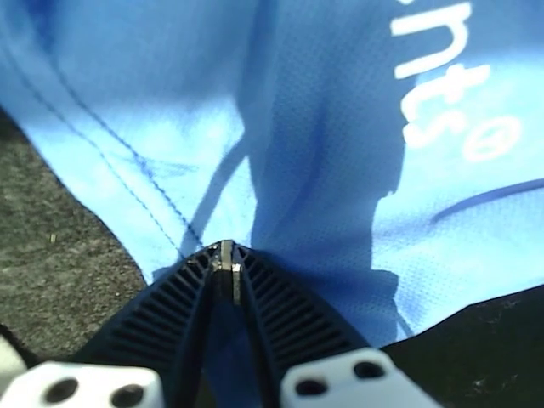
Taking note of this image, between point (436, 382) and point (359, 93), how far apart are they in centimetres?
12.1

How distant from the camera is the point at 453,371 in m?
0.152

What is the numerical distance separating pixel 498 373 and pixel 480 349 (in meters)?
0.019

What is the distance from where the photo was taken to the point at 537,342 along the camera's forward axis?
5.81 inches

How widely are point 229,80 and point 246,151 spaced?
20 mm

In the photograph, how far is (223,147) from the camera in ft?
0.367

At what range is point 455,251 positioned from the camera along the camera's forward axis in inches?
4.80

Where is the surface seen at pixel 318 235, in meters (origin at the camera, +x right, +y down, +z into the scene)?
(0.017, 0.011, 0.118)

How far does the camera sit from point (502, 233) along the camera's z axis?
0.121 meters

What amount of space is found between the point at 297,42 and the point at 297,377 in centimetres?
7.7

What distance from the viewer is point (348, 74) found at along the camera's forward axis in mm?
100

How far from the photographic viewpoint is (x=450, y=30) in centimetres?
9.8

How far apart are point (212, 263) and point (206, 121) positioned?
0.135 ft

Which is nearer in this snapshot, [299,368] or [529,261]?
[299,368]

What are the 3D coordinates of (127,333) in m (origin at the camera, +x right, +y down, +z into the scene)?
(-0.030, 0.030, 0.086)

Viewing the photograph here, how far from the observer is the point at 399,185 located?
11.5 centimetres

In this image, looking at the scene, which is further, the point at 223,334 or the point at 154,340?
the point at 223,334

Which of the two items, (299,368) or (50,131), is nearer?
(299,368)

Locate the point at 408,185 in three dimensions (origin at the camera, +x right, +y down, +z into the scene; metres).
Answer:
(0.043, -0.004, 0.115)

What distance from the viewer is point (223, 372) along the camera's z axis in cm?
12.9
